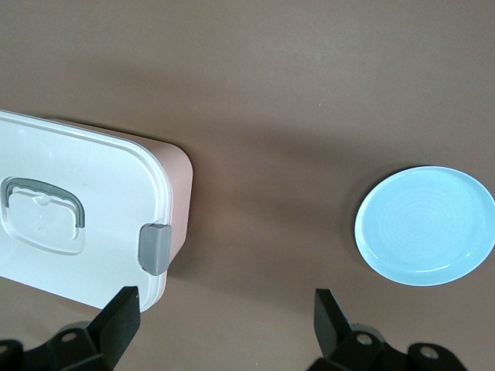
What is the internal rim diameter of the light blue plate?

6.9 inches

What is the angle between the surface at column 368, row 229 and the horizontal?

11 degrees

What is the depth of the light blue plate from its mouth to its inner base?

0.5 inches

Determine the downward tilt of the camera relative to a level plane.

69 degrees

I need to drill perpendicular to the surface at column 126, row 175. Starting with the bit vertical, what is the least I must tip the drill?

1 degree

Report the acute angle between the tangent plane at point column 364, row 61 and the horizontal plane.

0 degrees

